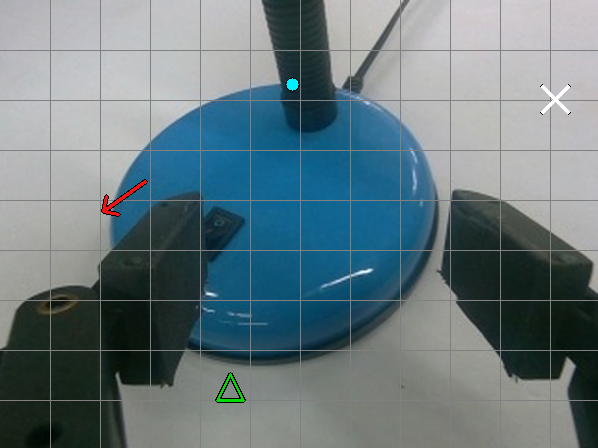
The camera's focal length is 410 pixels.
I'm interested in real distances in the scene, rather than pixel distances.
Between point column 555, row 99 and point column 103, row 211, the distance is 24 cm.
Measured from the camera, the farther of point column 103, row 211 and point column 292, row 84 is point column 103, row 211.
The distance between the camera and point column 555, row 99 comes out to 21 cm.
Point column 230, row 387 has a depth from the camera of 14 cm.
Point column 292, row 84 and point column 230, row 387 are 12 cm apart.
